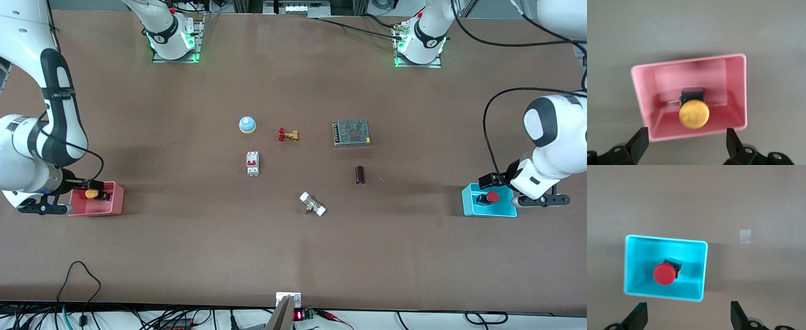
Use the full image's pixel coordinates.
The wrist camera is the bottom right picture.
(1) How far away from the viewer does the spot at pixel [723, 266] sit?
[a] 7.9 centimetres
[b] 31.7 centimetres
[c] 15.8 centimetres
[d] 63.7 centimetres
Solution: [b] 31.7 centimetres
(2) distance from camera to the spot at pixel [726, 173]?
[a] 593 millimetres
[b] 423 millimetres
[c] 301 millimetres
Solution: [c] 301 millimetres
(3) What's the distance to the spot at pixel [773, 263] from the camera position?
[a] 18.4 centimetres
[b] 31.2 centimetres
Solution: [b] 31.2 centimetres
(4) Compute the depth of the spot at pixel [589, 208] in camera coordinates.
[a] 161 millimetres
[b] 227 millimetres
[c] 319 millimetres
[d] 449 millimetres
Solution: [c] 319 millimetres
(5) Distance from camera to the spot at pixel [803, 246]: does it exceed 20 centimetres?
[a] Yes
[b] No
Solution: [a] Yes
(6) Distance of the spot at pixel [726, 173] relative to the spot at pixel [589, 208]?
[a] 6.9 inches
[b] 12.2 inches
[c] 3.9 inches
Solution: [b] 12.2 inches
